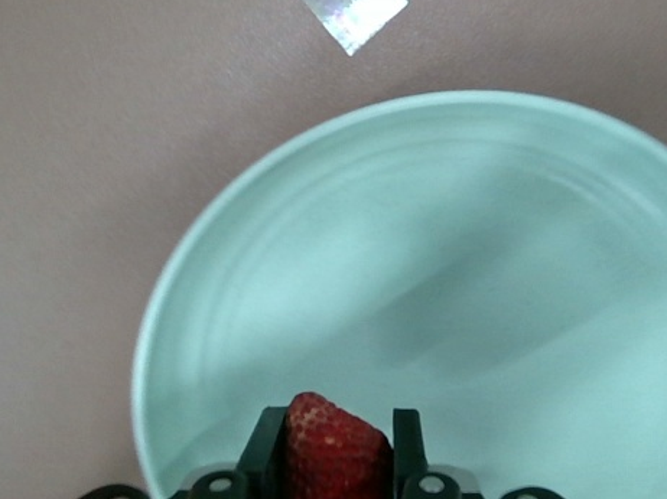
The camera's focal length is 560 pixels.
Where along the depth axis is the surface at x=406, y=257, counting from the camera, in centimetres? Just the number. 17.8
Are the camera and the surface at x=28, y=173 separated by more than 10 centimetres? yes
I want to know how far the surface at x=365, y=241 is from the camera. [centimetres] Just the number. 17.8
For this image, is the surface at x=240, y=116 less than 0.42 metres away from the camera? yes
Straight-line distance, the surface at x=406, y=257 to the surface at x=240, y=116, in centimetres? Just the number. 6.8
